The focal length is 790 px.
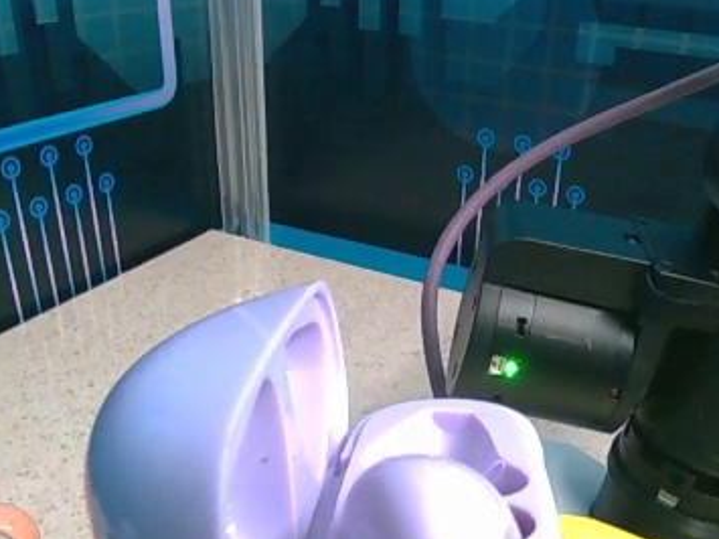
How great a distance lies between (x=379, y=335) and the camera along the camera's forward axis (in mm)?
657

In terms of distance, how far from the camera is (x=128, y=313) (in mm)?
692

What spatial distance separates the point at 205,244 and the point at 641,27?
470 mm

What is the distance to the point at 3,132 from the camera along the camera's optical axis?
63.6 cm

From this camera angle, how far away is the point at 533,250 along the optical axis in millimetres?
237

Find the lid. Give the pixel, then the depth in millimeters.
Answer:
(221, 479), 54 millimeters

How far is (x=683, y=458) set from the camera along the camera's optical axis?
256 mm

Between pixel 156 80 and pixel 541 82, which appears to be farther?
pixel 156 80

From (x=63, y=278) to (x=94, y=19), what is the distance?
22.4 centimetres

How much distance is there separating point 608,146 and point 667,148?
0.051 m

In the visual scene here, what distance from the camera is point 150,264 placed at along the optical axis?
78.2 cm

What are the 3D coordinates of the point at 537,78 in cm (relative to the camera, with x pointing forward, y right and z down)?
(68.7, 15.8, -16.9)

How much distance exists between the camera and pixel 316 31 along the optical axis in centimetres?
78.3

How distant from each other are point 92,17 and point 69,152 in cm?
11.5

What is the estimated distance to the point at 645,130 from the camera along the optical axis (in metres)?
0.656

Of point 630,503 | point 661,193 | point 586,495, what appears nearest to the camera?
point 630,503

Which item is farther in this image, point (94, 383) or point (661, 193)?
point (661, 193)

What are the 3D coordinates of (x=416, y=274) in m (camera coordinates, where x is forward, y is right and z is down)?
(0.801, 0.059, 0.005)
